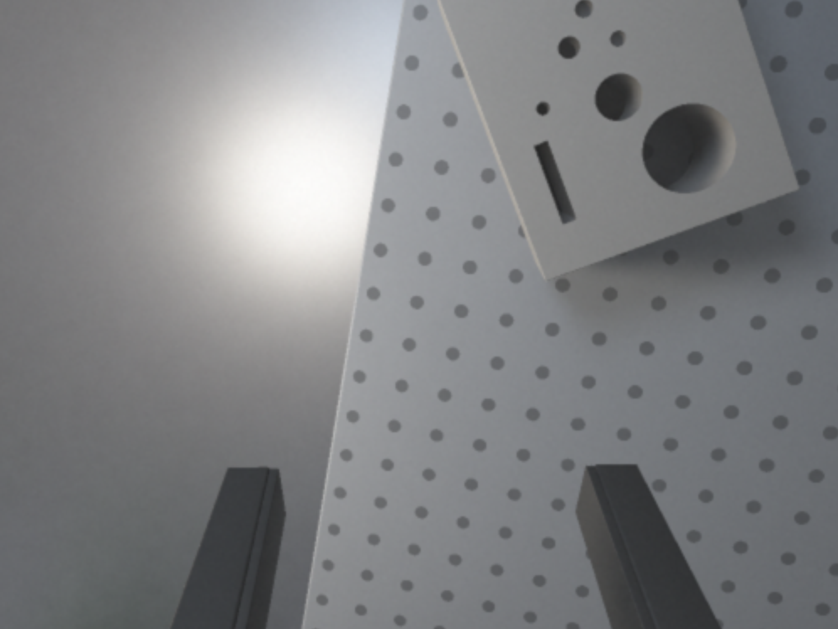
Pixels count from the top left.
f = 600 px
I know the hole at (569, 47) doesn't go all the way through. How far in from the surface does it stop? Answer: 18 millimetres
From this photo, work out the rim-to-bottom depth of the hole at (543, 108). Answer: 15 millimetres
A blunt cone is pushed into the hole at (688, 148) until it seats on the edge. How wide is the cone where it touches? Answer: 54 millimetres
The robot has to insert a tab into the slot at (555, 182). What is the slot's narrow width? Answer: 9 millimetres
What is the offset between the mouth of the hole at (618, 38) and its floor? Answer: 8 millimetres
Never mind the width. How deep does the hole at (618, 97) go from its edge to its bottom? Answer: 49 millimetres
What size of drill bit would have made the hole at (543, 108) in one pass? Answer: 9 millimetres
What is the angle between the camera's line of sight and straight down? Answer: 15 degrees
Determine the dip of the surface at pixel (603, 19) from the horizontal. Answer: 0 degrees
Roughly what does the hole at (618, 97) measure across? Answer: 28 millimetres
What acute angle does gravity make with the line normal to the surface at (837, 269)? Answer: 0 degrees
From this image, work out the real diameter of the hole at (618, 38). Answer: 9 millimetres
